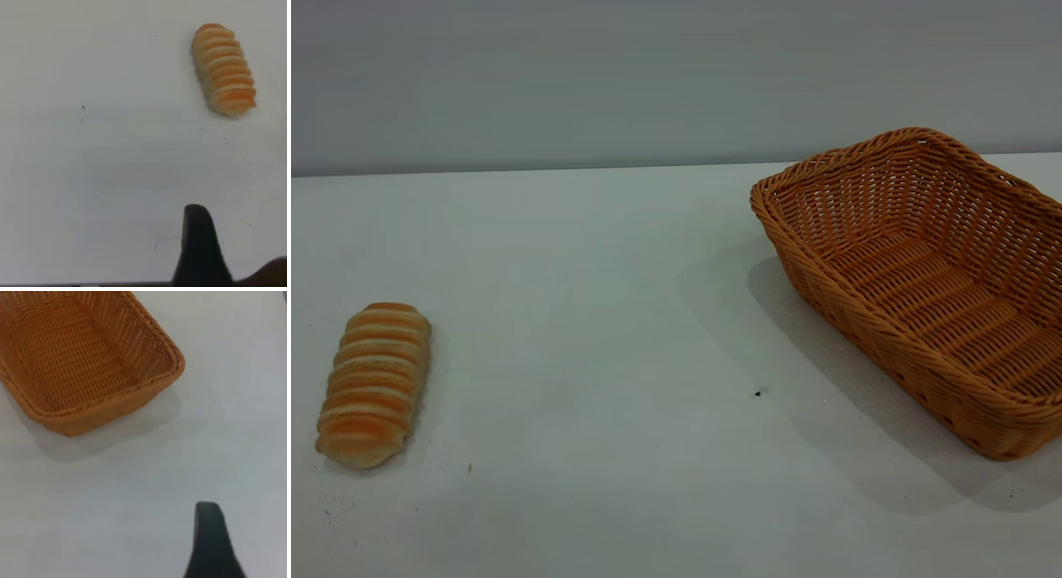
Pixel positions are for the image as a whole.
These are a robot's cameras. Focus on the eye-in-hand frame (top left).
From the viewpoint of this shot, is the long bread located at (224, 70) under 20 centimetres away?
no
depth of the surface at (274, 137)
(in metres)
0.480 metres
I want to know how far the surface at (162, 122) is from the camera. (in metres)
0.491 metres
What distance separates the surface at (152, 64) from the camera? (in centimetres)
53.7 centimetres
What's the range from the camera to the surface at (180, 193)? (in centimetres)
44.3 centimetres
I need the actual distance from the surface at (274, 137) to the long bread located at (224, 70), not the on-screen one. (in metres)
0.109 metres
